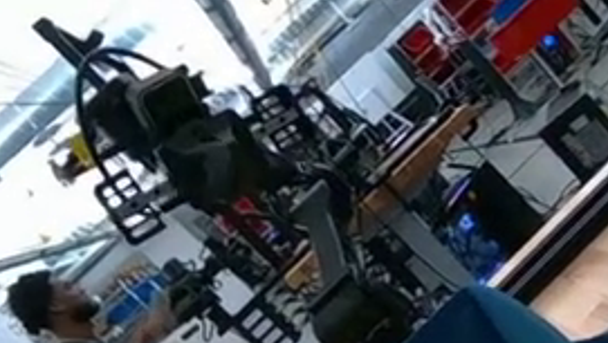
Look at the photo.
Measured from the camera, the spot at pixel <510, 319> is 39.6 centimetres away.
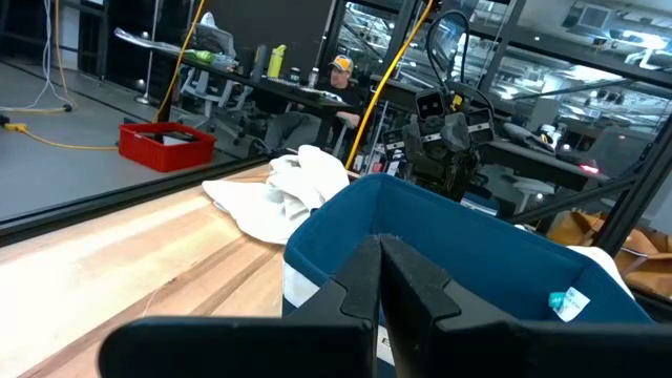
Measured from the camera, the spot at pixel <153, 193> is 51.0 centimetres away.
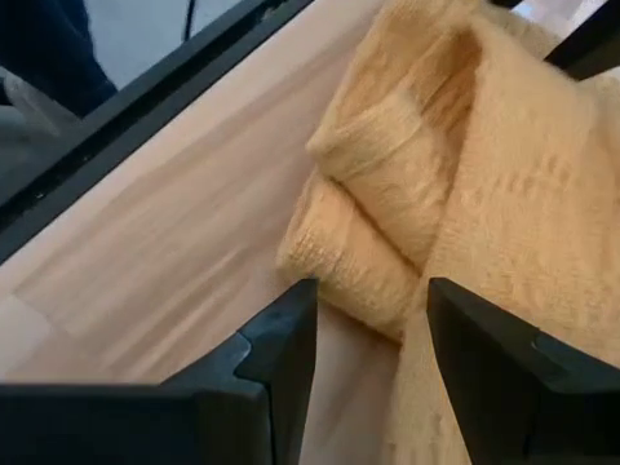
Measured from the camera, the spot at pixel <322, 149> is 12.5 centimetres away.
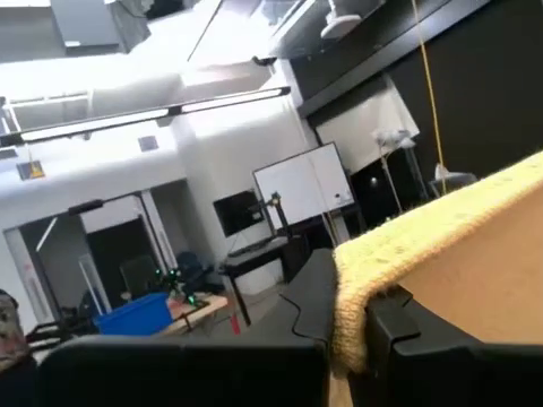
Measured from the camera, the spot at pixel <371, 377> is 6.6 centimetres away.
